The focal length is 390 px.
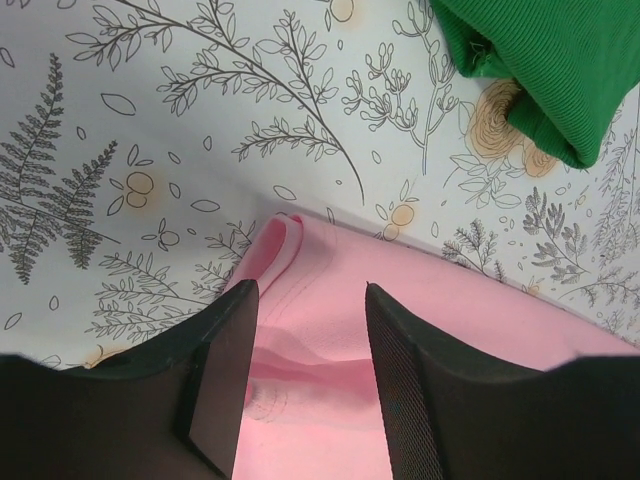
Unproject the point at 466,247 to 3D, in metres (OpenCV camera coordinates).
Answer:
(0.086, 0.002, 0.218)

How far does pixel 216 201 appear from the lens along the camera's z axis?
0.497 feet

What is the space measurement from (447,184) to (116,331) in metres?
0.164

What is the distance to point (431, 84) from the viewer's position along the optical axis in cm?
16.2

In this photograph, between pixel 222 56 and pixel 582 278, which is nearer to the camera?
pixel 222 56

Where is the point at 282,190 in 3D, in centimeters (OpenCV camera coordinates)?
(-1.2, -2.2, 16.0)

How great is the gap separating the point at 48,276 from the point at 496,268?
0.229 metres

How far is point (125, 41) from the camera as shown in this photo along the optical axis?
11.7 cm

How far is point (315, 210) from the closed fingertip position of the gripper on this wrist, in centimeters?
3.8

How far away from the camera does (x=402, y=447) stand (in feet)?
0.284

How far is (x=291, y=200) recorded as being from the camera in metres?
0.163

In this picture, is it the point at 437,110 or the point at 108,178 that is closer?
the point at 108,178

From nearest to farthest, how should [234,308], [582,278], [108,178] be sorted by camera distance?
1. [234,308]
2. [108,178]
3. [582,278]

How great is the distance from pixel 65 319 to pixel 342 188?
0.123 m

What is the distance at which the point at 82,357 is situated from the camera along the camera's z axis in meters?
0.161

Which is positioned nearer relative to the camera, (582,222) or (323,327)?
(323,327)

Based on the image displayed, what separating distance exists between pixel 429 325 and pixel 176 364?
6.1 centimetres

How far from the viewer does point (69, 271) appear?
143 millimetres

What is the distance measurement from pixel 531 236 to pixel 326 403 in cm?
15.6

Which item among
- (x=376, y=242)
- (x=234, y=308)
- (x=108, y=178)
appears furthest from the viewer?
(x=376, y=242)

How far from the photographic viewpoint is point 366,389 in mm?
214

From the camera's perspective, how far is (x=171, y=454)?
0.219 feet

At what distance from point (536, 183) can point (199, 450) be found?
8.45 inches

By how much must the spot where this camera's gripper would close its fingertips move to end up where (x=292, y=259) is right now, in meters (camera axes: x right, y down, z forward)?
(-0.007, -0.011, 0.016)

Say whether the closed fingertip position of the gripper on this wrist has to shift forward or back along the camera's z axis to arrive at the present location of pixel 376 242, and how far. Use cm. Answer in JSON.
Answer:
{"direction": "forward", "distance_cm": 4.0}

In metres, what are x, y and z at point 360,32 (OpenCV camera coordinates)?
(0.018, -0.077, 0.142)

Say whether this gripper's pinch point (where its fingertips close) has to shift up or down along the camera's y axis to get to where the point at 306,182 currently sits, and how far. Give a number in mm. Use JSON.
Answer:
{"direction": "up", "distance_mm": 43}
